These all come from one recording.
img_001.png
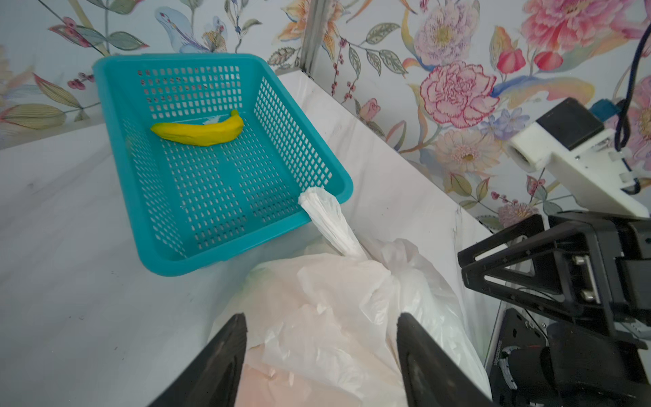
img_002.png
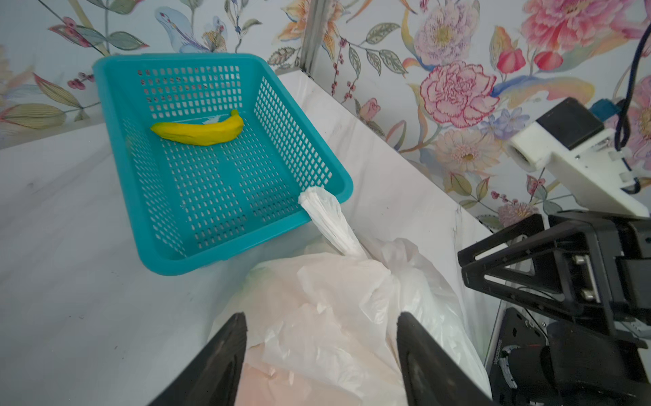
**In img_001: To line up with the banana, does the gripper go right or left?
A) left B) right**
A

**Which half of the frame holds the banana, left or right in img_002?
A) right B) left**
B

